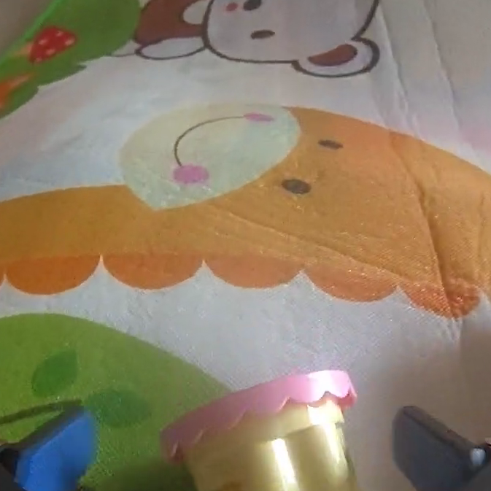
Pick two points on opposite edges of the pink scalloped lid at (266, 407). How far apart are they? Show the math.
Real size: about 5.3 cm
Opposite edges: (160, 441), (350, 381)
Size in pixels = sqrt((350 - 160)^2 + (441 - 381)^2) = 199 px
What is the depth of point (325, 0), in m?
0.459
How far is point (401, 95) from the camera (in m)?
0.403
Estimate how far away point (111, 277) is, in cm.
21.9
